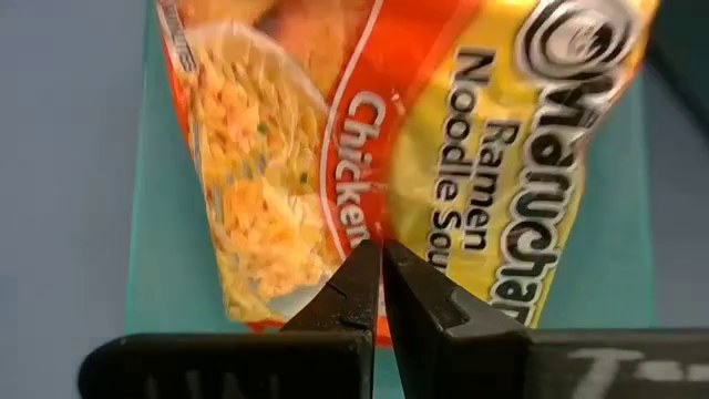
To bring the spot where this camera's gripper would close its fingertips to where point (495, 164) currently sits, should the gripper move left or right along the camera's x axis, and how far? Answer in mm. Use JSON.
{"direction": "right", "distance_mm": 26}

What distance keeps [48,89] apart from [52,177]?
0.146 feet

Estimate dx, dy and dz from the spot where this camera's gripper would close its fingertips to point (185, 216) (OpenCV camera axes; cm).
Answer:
(-8.5, -1.0, 5.2)

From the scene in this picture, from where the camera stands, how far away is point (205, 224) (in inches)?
6.29

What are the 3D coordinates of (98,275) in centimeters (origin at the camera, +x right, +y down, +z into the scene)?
(-11.6, 3.6, 16.4)

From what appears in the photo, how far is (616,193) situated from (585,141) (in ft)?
0.241

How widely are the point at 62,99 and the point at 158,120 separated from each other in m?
0.053

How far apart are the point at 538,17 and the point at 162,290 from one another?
0.556 ft

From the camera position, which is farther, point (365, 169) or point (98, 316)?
point (98, 316)

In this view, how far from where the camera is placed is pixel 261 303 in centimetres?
11.6

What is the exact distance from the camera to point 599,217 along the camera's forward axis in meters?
0.140

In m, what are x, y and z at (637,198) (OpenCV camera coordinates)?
(0.112, 0.001, 0.139)

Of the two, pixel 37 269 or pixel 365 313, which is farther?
pixel 37 269

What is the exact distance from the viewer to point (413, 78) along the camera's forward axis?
0.084 meters

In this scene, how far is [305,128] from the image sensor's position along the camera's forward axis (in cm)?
9.6

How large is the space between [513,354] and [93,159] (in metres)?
0.195

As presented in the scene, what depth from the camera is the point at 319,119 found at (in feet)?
0.307

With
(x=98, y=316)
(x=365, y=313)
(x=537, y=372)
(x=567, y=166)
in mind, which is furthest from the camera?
(x=98, y=316)

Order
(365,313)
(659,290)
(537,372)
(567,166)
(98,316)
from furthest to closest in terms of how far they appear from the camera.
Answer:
(98,316), (659,290), (567,166), (365,313), (537,372)

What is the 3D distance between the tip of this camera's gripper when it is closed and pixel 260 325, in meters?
0.048

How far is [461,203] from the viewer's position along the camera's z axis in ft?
0.317

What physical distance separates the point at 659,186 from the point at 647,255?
28mm

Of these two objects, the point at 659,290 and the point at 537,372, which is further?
the point at 659,290

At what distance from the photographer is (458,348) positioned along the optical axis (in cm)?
5.2

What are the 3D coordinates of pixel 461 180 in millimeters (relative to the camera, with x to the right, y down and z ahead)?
(29, -5, 94)

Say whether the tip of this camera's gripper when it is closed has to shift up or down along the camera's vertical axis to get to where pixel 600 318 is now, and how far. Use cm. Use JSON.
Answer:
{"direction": "down", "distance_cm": 2.8}

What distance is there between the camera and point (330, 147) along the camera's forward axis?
9.6cm
